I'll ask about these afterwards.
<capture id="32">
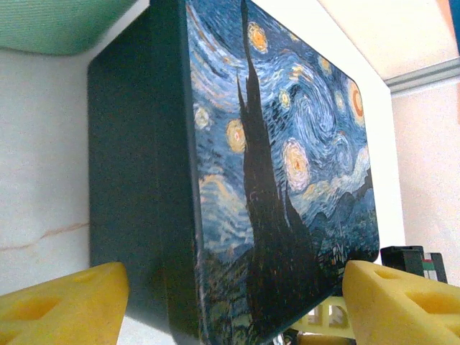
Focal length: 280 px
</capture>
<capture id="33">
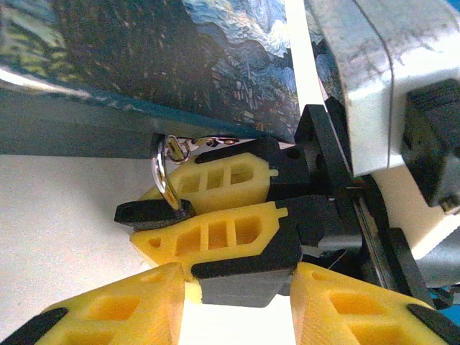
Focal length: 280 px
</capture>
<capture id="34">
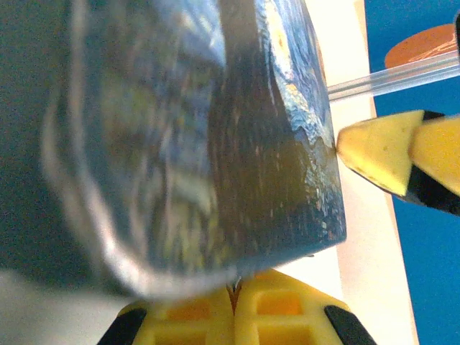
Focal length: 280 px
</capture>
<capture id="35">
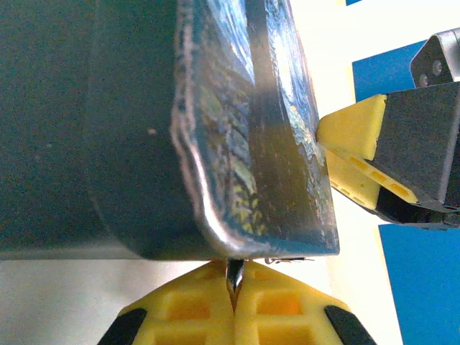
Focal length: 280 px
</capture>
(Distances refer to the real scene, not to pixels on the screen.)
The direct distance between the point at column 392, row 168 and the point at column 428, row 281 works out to 63 centimeters.
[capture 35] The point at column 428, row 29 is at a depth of 46 centimeters.
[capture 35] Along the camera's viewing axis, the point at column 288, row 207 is 8 centimeters out.
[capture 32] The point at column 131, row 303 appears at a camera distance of 10 centimeters.
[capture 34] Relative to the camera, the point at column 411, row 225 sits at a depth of 60 centimeters.
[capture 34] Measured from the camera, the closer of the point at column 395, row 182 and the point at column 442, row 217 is the point at column 395, row 182.
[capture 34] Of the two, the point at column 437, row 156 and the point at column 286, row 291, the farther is the point at column 437, row 156.
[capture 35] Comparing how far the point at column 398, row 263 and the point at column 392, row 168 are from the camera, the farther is the point at column 398, row 263.
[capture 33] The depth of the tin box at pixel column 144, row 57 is 8 centimeters.
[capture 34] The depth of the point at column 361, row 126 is 17 centimeters.
